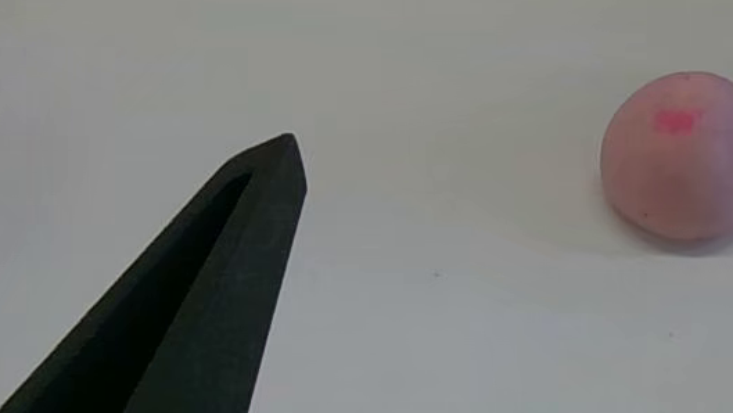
Which is further into the scene, point 649,229 or point 122,173?

Point 122,173.

Which is further into the scene, point 505,179 or point 272,20?

Point 272,20.

How far into the scene is point 261,42, counting from the camera (inches)?

16 in.

Under 40 in from the camera, point 56,135?

Yes.

What depth would a depth sensor at the camera report for point 29,67 (inches)?

16 in.

